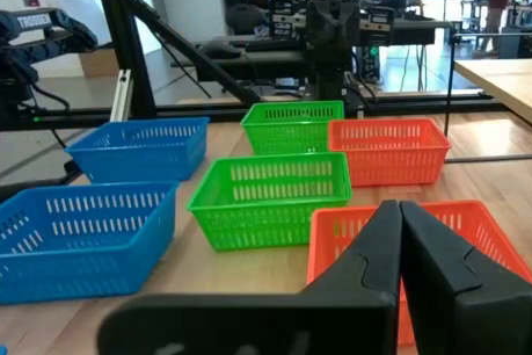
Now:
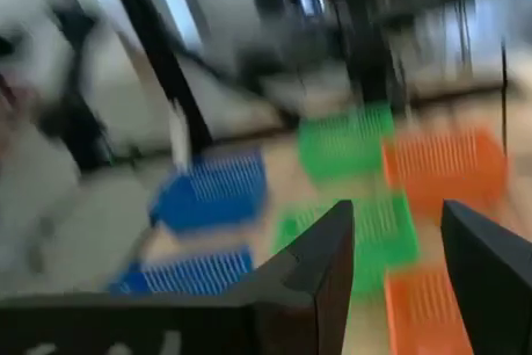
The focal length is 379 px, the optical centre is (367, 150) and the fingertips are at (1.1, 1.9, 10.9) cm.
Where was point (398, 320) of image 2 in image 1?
[320, 244]
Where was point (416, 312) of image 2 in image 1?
[339, 236]
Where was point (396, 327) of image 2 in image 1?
[317, 250]
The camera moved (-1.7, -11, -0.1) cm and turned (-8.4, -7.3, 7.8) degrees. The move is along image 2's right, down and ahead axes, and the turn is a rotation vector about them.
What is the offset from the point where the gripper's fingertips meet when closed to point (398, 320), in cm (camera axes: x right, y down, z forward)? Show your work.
Same point in image 1: (320, 244)
Lens distortion: small
With the camera's turn undone = (320, 244) rotated by (8.4, 7.3, -7.8) degrees = (378, 188)
Parallax in y = 188 − 320 = -132 px
Pixels from centre = 188 − 150 = 38 px
Depth = (focal length × move down − pixels from centre × move ahead) / parallax = (379 × (-11) − 38 × (-0.1)) / (-132) = (-4169 − (-3.8)) / (-132) = -4165.2 / (-132) = 31.6 cm
Right of the camera = (x − centre x) × depth / focal length = (398 − 367) × 31.6 / 379 = 2.6 cm
Down from the camera = (y − centre y) × depth / focal length = (320 − 150) × 31.6 / 379 = 14.2 cm
From the fingertips = (right, down, depth) − fingertips = (2.6, 14.2, 31.6) − (1.1, 1.9, 10.9) = (1.5, 12.3, 20.7) cm
Would the fingertips close on that exact spot? no
